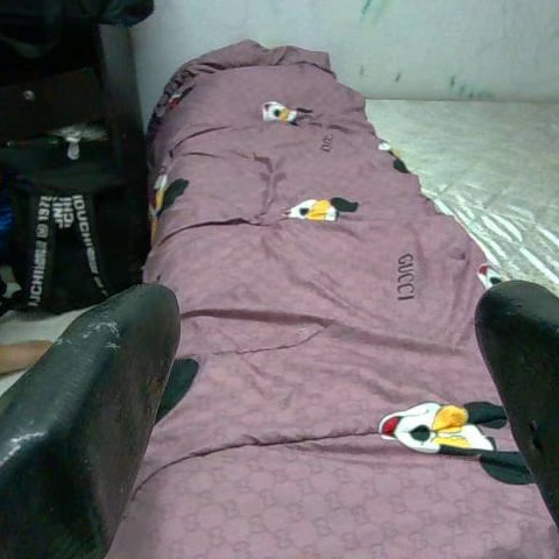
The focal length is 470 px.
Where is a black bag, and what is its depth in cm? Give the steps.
Location: (75, 255)
Edge pixels: (76, 308), (78, 163)
Apparent size = √((78 - 76)² + (308 - 163)²) = 145 px
Physical size ≈ 35.2 cm
Distance from the camera = focal length · physical size / apparent size = 470 · 35.2 / 145 = 114.1 cm
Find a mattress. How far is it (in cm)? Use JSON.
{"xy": [558, 186], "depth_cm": 102.7}
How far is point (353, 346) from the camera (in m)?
0.56
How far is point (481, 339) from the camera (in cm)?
10.0
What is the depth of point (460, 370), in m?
0.54
